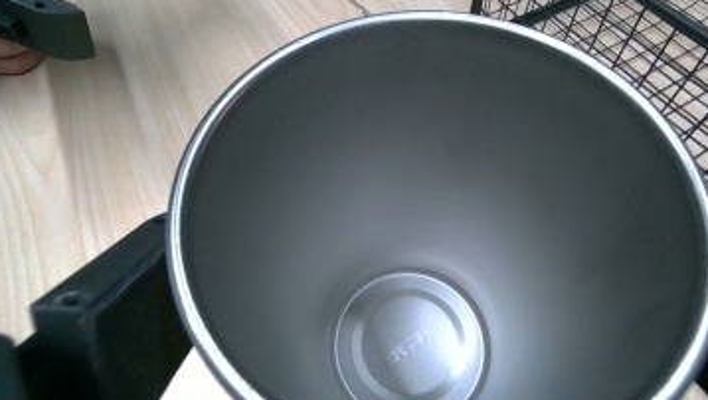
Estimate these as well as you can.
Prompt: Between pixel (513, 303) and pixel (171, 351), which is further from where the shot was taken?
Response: pixel (513, 303)

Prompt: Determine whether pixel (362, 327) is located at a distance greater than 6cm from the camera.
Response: yes

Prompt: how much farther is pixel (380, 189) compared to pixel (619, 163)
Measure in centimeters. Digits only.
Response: 3.7

